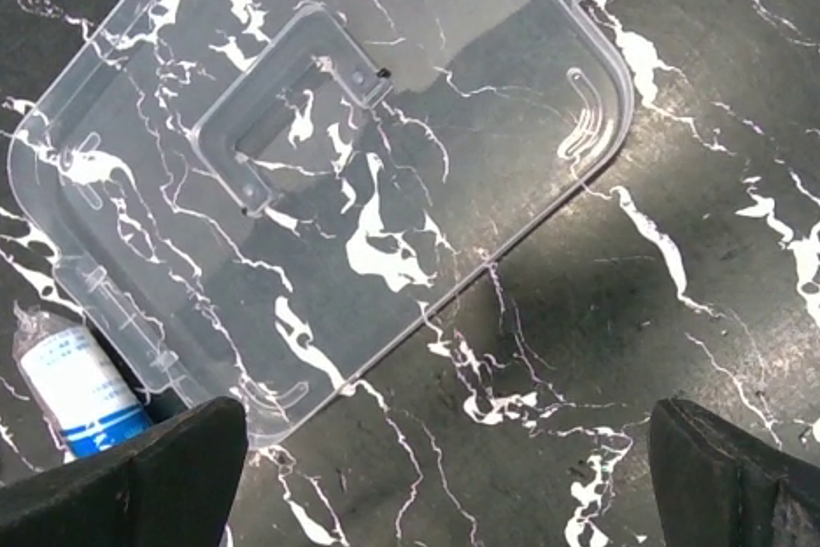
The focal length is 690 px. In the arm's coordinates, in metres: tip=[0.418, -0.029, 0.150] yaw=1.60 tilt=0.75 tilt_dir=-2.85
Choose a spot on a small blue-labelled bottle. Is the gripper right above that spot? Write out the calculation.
Small blue-labelled bottle: at (79, 390)
Spot straight below the gripper: (534, 322)
Offset right in the image ≈ -0.193 m
Offset up in the image ≈ -0.031 m
Image right, in the arm's axes = (cos(yaw), sin(yaw)) = (cos(1.60), sin(1.60)) = (-0.029, 1.000)
Image up, in the arm's axes = (-sin(yaw), cos(yaw)) = (-1.000, -0.029)
Move = offset right * image right + offset up * image up = -0.193 * (-0.029, 1.000) + (-0.031) * (-1.000, -0.029) = (0.037, -0.192) m
Goal = tip + move = (0.418, -0.029) + (0.037, -0.192) = (0.455, -0.221) m
Distance to move = sqrt(0.037^2 + (-0.192)^2) = 0.196 m
Lined up (within 0.02 m)? 0.196 >= 0.02, so no
